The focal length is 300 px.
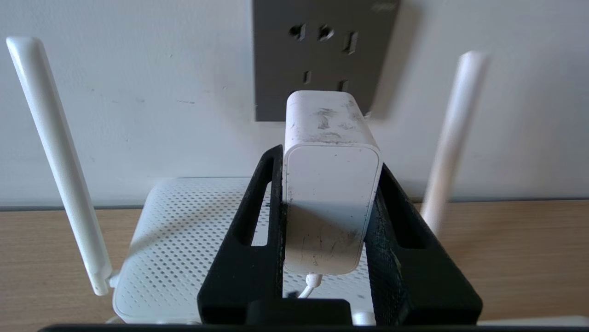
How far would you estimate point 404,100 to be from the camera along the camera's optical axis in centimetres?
25.9

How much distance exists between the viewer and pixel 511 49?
0.798ft

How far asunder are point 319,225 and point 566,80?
1.022 feet

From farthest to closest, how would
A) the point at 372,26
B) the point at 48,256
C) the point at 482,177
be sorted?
the point at 482,177 > the point at 48,256 > the point at 372,26

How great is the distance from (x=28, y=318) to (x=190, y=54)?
0.745ft

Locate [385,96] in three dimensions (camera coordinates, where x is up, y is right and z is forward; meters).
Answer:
(0.063, 0.078, 0.253)

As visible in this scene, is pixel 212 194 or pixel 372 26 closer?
pixel 372 26

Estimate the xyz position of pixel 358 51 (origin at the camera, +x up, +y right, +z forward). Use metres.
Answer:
(0.083, 0.045, 0.208)

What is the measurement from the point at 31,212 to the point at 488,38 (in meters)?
0.432

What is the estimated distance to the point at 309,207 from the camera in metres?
0.098

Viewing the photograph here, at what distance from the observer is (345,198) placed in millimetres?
96

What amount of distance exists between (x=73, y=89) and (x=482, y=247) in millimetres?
357

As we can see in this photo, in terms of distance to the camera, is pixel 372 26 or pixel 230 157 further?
pixel 230 157

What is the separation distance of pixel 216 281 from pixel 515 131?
1.124 feet

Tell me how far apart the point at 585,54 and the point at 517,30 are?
3.13 inches

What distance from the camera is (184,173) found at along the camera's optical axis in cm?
27.6

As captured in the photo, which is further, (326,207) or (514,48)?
(514,48)

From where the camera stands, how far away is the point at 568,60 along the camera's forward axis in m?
0.259

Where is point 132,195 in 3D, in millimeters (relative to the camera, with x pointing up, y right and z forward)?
(-24, -154, 285)

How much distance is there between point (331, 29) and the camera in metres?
0.197

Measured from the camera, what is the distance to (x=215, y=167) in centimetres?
27.5

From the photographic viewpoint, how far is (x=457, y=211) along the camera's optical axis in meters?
0.299

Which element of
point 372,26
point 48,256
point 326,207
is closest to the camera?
point 326,207
